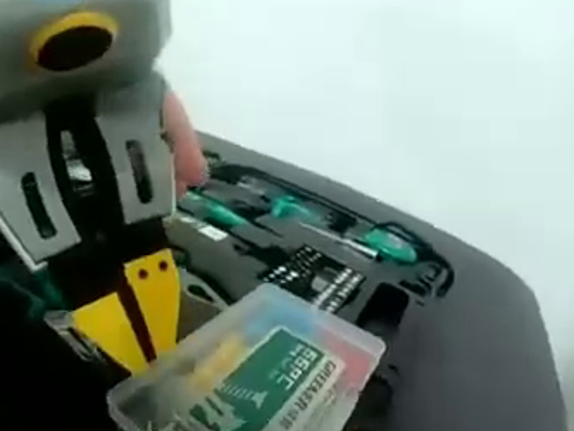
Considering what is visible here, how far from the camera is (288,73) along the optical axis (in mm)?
698

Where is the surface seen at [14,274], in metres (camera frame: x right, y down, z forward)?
(-0.162, 0.029, 0.172)

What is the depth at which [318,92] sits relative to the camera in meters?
0.681

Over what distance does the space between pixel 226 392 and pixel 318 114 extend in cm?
63.4

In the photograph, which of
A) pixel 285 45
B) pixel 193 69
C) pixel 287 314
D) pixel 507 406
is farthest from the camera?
pixel 193 69

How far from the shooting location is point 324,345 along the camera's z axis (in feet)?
0.493

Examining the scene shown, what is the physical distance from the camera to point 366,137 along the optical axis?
65.8cm

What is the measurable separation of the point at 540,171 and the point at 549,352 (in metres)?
0.323

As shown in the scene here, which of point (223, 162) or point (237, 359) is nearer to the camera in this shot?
point (237, 359)

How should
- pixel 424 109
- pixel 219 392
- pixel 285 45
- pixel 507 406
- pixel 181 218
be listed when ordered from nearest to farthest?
1. pixel 219 392
2. pixel 507 406
3. pixel 181 218
4. pixel 424 109
5. pixel 285 45

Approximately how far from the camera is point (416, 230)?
1.748ft

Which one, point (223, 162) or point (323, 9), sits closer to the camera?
point (223, 162)

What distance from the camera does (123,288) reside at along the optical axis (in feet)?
0.423

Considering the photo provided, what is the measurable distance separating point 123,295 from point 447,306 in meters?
0.288

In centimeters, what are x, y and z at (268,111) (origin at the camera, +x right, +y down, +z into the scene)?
(-3.5, -21.9, 74.1)

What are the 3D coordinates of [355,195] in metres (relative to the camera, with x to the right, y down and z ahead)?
(0.116, -0.035, 0.610)

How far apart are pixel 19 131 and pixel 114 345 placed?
0.092m

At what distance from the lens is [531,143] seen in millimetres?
513

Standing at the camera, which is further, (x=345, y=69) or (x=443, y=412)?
(x=345, y=69)

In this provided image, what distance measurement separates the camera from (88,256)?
12.3 cm

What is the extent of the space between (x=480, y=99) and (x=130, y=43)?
0.603m

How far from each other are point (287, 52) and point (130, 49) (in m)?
0.652

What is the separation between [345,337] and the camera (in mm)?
158
